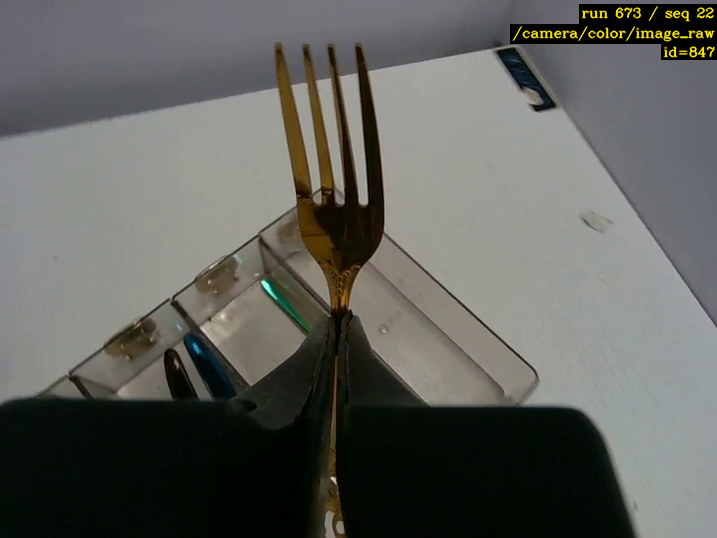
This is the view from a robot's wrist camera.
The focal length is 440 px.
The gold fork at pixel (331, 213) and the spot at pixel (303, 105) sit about 15.6 in from each other.
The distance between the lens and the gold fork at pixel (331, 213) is 5.2 in.
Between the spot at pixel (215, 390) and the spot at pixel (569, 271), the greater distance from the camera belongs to the spot at pixel (569, 271).
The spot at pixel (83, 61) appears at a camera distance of 17.2 in.
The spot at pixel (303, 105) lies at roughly 19.1 in from the camera.
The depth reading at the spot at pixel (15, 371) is 13.6 in.
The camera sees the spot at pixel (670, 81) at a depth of 15.5 in.
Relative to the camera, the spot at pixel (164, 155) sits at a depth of 17.6 in.
